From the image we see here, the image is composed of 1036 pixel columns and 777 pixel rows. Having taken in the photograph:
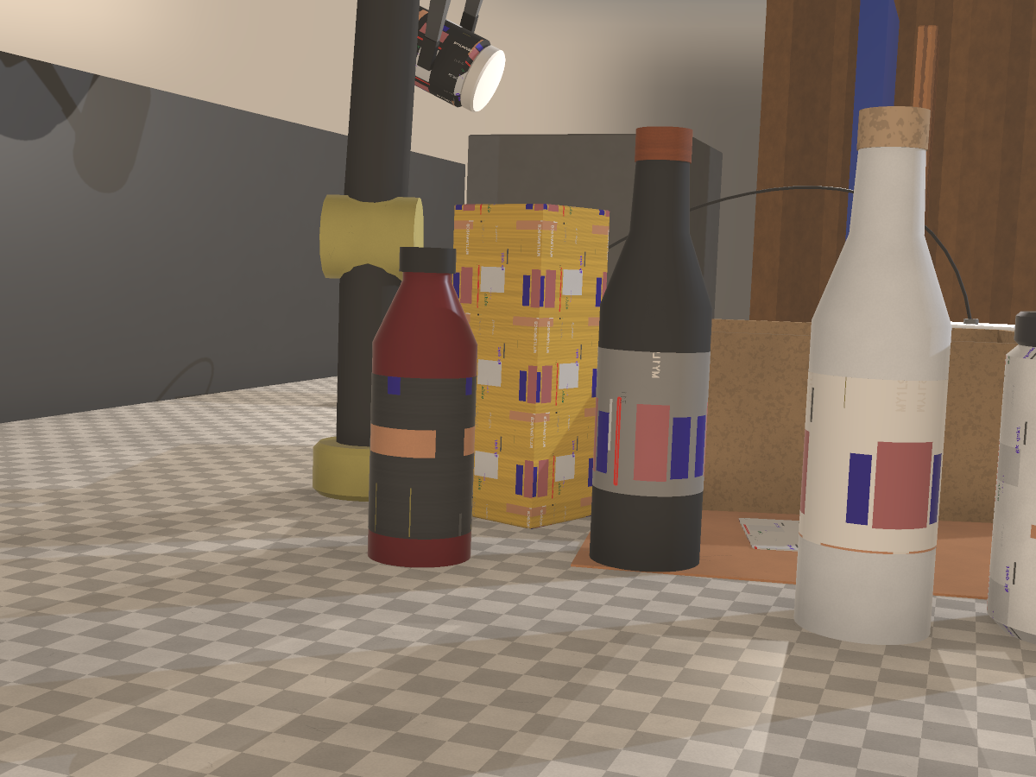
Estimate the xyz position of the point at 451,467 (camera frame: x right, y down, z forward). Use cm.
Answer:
(-3.4, 4.1, 62.6)

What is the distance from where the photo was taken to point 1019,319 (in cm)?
53.7

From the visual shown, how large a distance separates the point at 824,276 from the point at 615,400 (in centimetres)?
545.6

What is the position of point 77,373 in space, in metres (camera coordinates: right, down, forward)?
(-0.435, -0.015, 1.189)

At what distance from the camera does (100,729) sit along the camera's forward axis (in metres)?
0.40

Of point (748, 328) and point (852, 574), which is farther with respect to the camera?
point (748, 328)

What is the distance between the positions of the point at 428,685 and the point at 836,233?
18.452 ft

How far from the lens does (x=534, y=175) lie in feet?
10.32

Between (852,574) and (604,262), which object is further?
(604,262)

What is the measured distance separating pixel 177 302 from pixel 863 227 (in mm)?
965

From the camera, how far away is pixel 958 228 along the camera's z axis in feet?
16.81

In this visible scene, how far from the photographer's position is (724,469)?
0.80 meters

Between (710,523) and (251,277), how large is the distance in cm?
86.4

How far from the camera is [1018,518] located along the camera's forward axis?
1.737 feet

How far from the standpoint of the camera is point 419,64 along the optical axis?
1183 millimetres

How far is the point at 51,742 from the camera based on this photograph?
0.39m

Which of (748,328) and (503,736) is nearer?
(503,736)
